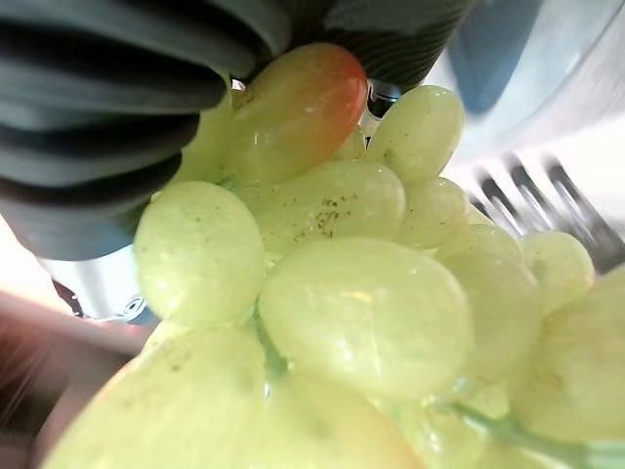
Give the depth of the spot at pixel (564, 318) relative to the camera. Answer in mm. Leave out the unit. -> 60
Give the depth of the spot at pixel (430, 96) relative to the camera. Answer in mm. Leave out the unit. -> 93
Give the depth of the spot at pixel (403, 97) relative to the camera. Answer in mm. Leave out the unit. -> 95
